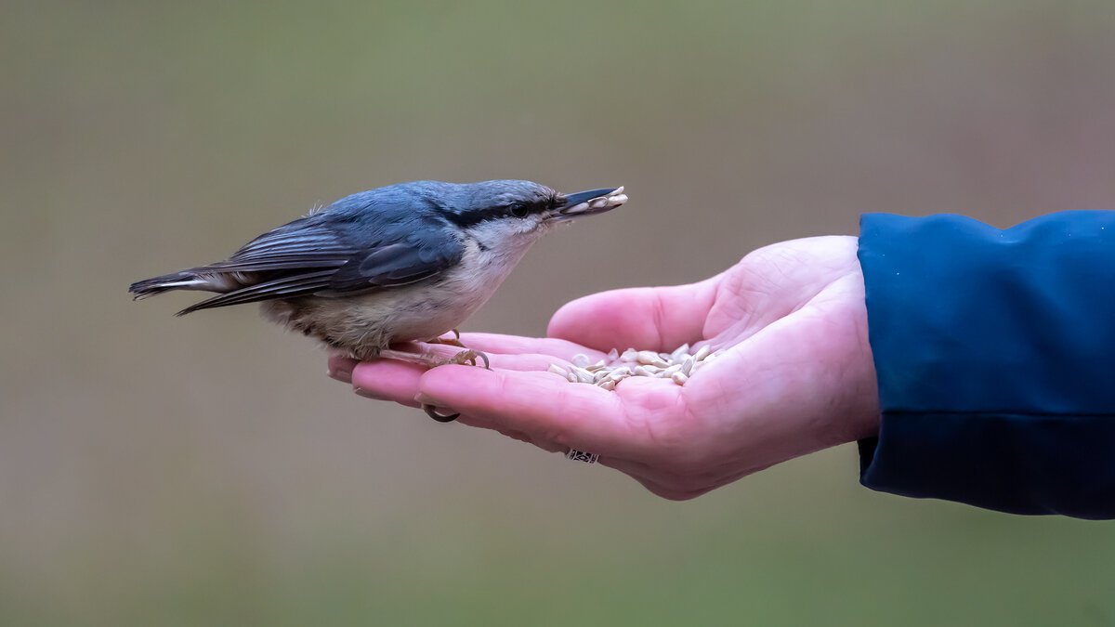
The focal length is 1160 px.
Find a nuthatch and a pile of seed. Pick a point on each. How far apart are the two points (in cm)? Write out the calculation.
Nuthatch: at (390, 261), depth ~ 32.8 cm
Pile of seed: at (636, 366), depth ~ 35.8 cm
Offset across the image ~ 7.8 cm
Depth offset = 35.8 - 32.8 = 3.0 cm
Distance = sqrt(offset across the image**2 + depth offset**2) = sqrt(7.8**2 + 3.0**2) = 8.4 cm
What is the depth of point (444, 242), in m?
0.329
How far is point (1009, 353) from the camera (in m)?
0.261
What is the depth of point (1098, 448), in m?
0.257
